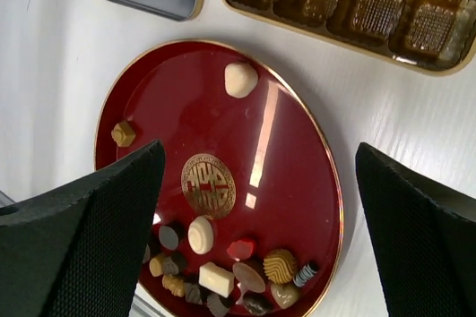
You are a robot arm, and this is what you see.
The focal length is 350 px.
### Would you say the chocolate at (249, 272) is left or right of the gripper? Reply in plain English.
Easy: left.

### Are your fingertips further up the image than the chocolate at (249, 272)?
Yes.

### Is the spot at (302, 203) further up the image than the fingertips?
No.

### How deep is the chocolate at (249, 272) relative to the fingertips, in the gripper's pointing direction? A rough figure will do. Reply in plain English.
Around 1 cm to go.

